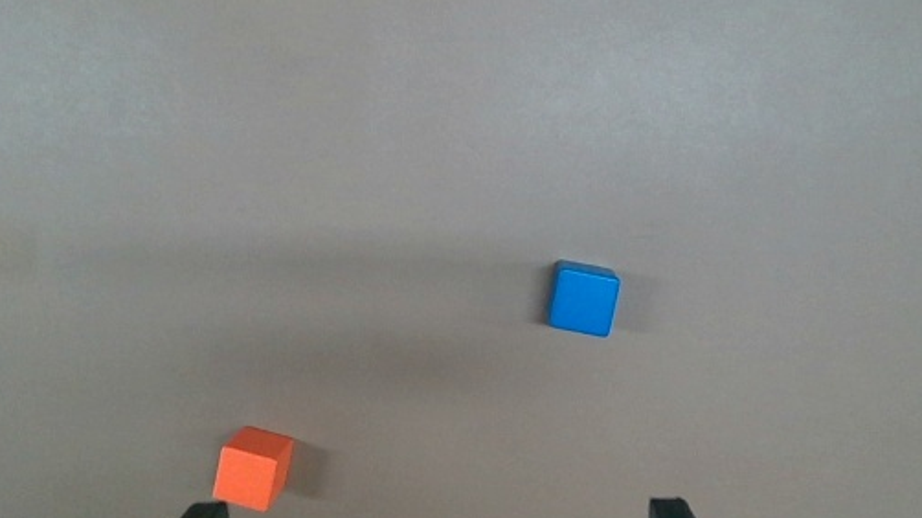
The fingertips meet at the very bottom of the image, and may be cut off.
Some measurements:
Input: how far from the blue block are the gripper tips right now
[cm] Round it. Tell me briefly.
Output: The blue block sits 42 centimetres from the gripper's fingertips.
